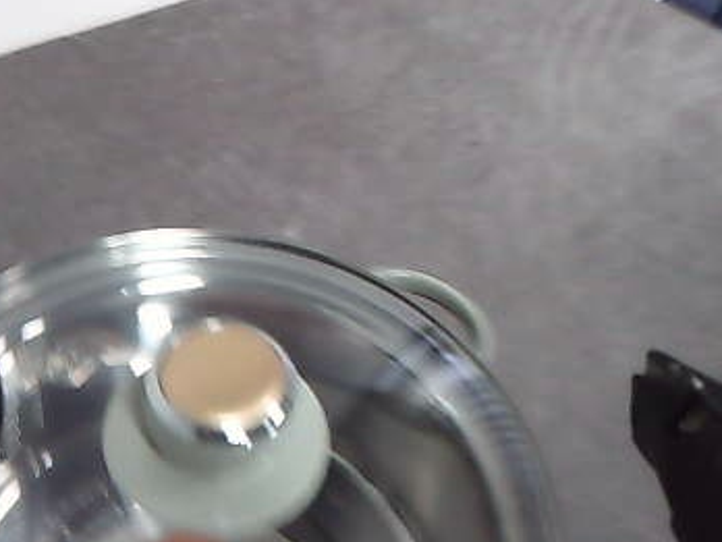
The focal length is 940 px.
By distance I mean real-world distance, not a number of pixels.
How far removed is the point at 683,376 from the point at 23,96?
64.2 centimetres

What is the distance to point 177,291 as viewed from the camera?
0.40 m

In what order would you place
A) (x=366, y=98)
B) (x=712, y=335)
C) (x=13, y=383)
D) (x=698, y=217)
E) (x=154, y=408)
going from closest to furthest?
1. (x=154, y=408)
2. (x=13, y=383)
3. (x=712, y=335)
4. (x=698, y=217)
5. (x=366, y=98)

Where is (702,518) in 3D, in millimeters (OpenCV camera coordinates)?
(41, 30, 120)

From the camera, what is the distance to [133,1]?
0.78 meters

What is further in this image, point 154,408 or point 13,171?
point 13,171

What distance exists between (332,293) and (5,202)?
11.52 inches

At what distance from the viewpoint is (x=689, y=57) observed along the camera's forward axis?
2.841ft

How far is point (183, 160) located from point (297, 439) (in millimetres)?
389

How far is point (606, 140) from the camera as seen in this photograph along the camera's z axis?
0.75 meters

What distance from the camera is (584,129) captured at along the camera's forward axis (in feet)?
2.48

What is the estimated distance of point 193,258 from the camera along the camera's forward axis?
0.41 metres

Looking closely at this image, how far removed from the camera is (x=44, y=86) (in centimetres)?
69.1

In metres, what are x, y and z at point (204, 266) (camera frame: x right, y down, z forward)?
(-0.068, -0.002, 0.406)

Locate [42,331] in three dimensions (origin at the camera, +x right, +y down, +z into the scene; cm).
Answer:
(-12.4, 2.3, 36.6)

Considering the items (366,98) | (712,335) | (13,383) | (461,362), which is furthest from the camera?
(366,98)

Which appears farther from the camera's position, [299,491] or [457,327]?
[457,327]

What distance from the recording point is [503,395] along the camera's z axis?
0.38 m

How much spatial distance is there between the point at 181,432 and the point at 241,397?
0.068 feet

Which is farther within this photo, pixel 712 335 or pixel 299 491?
pixel 712 335

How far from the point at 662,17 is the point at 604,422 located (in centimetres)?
51.9

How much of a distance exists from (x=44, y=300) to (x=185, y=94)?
37.1cm

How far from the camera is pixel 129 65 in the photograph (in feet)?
2.39
